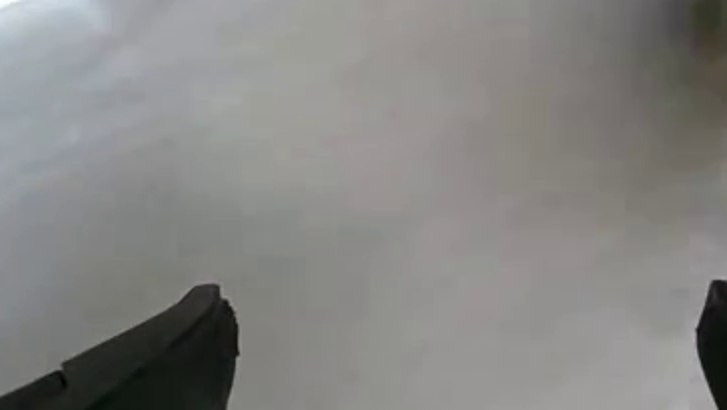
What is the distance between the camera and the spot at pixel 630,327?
18.1 cm.

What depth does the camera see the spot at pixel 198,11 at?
13.2 cm.

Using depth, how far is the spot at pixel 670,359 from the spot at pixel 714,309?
10.3 cm.

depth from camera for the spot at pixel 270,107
13.9 cm.

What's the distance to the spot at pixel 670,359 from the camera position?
18.8 cm.

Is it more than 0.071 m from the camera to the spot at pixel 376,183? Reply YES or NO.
YES.

